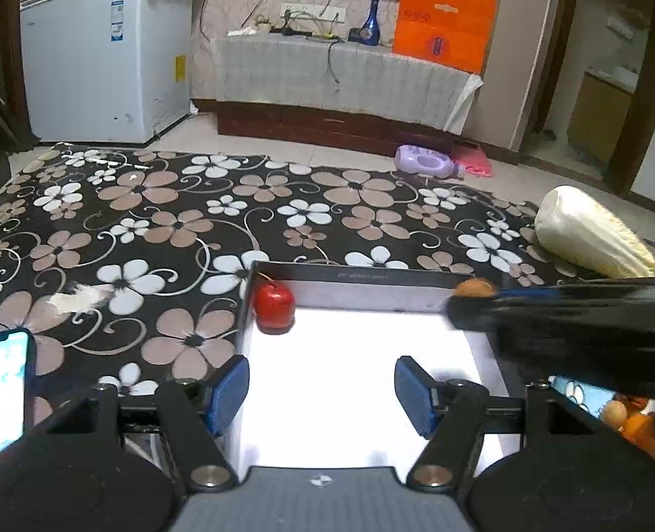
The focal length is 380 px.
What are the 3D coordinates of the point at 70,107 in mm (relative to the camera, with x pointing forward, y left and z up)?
(1440, 1281, 808)

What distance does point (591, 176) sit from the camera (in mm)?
2263

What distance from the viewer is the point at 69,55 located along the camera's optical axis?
1.268 m

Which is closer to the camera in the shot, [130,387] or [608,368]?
[608,368]

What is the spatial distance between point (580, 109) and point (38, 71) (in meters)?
4.027

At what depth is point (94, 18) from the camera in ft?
3.817

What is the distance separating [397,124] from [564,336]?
1.695 meters

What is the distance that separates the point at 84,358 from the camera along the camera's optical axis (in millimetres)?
226

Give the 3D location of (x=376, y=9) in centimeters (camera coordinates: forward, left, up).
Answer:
(151.9, -24.2, 125.6)

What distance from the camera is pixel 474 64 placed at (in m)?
1.407

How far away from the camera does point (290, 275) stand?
0.275 metres

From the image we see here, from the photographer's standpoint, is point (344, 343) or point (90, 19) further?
point (90, 19)

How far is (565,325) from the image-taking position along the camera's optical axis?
98mm

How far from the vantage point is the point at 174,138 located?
1716 mm

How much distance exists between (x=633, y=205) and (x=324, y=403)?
2.936 meters

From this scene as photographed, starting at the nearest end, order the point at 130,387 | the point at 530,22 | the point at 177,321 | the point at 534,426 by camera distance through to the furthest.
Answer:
the point at 534,426 < the point at 130,387 < the point at 177,321 < the point at 530,22

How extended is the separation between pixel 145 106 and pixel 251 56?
21.27 inches

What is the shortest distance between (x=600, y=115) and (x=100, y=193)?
11.299 ft

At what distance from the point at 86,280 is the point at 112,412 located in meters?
0.267

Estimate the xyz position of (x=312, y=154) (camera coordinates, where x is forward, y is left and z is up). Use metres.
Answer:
(1.677, 0.067, 0.513)

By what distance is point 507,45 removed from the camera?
162.0 cm

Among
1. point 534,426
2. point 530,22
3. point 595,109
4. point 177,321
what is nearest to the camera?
point 534,426

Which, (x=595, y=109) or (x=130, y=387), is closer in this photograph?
(x=130, y=387)
